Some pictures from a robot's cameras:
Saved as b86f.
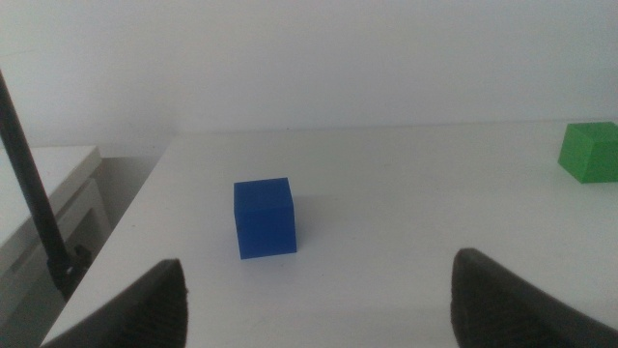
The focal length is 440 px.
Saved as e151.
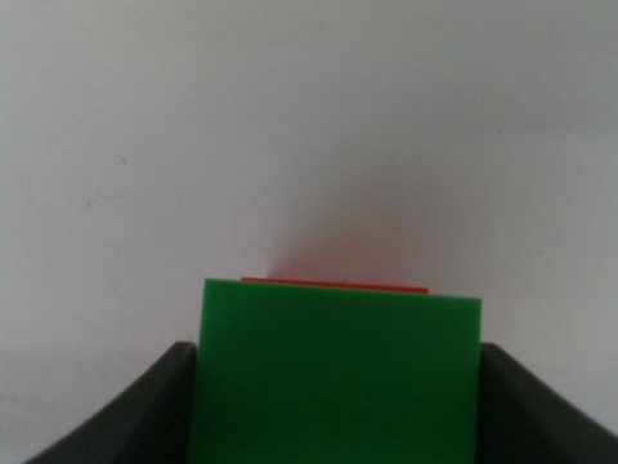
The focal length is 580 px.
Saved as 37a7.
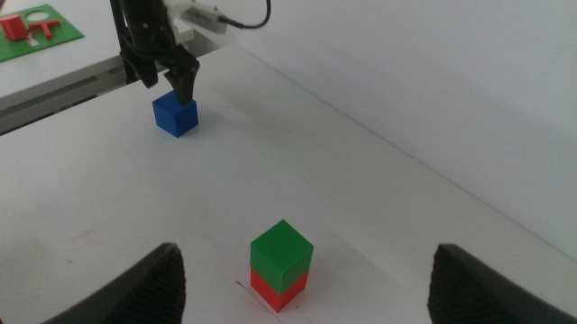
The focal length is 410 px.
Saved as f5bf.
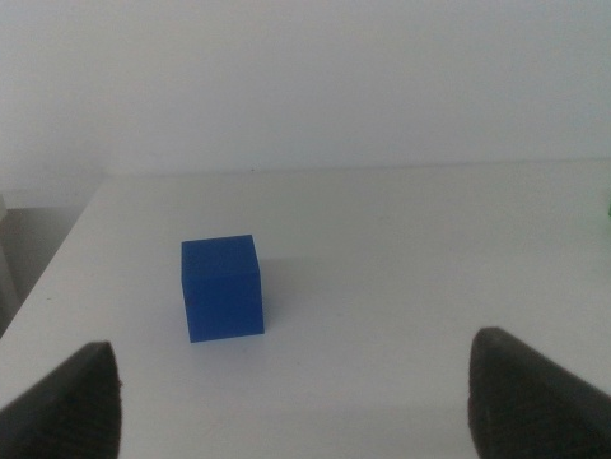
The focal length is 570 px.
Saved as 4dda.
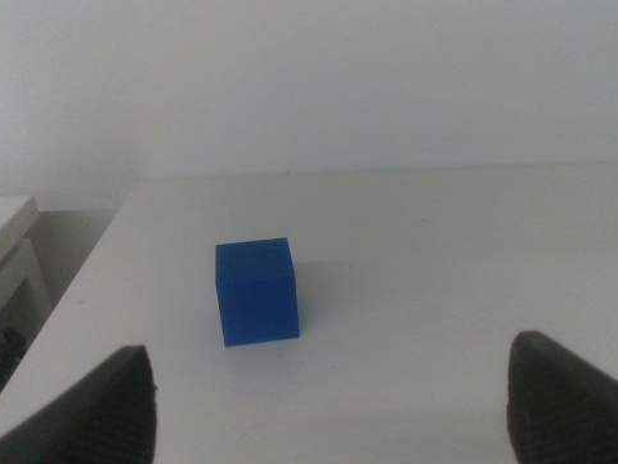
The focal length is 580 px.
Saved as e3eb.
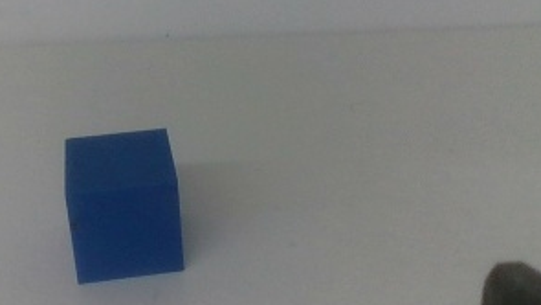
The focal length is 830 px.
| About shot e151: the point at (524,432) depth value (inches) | 3.6 |
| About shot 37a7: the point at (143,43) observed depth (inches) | 21.7 |
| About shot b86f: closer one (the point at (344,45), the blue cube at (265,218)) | blue cube at (265,218) |
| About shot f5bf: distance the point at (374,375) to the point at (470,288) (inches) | 4.7 |
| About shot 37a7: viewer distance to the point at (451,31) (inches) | 22.3 |
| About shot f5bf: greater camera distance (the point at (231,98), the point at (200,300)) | point at (231,98) |
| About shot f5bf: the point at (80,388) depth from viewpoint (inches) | 3.8 |
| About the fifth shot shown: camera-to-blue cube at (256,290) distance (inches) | 14.2 |
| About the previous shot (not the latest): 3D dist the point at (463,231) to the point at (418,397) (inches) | 8.3 |
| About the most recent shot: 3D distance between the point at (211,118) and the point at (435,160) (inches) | 5.6 |
